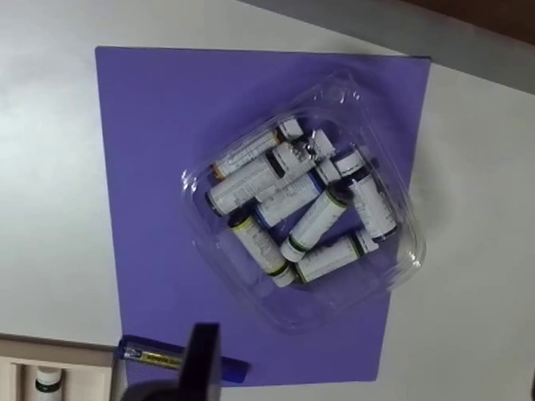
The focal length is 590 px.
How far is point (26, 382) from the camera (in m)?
0.579
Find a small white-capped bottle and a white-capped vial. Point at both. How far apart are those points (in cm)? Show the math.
Small white-capped bottle: pixel (334, 255), depth ≈ 52.1 cm
White-capped vial: pixel (287, 131), depth ≈ 46.1 cm
Gap across the image ≈ 10.4 cm
Depth gap = 52.1 - 46.1 = 6.0 cm
Distance = √(gap across the image² + depth gap²) = √(10.4² + 6.0²) = 12.0 cm
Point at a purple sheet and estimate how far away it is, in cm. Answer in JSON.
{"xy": [181, 103], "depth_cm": 46.5}
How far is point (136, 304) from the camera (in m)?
0.553
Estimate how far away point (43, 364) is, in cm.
54.3
